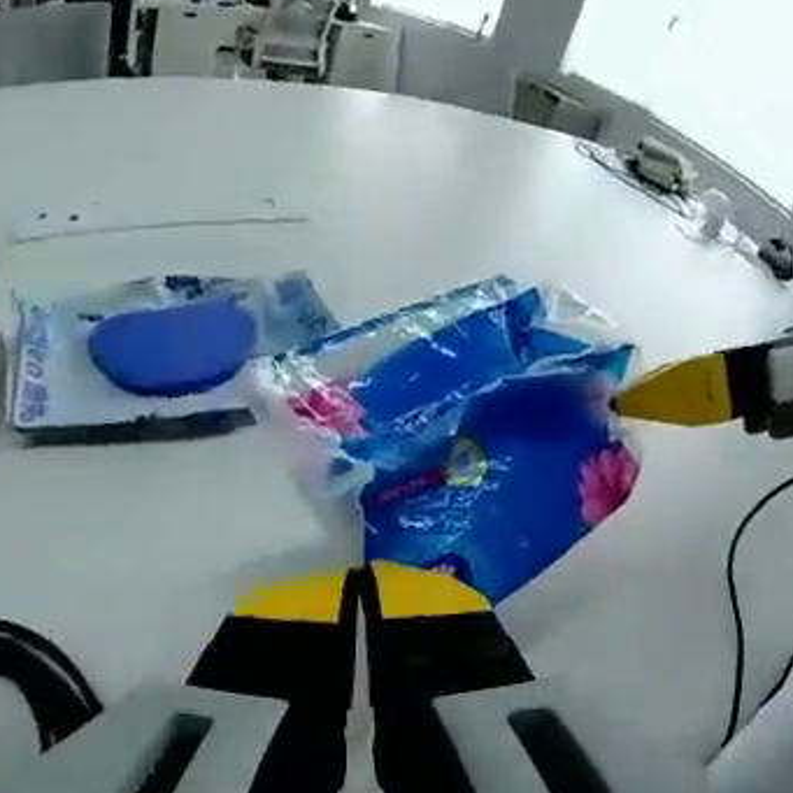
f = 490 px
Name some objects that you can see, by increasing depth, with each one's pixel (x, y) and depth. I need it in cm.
1. blue white plastic packet: [473, 433]; 15.4 cm
2. blue white plastic packet: [56, 394]; 23.8 cm
3. blue oval object: [196, 347]; 28.7 cm

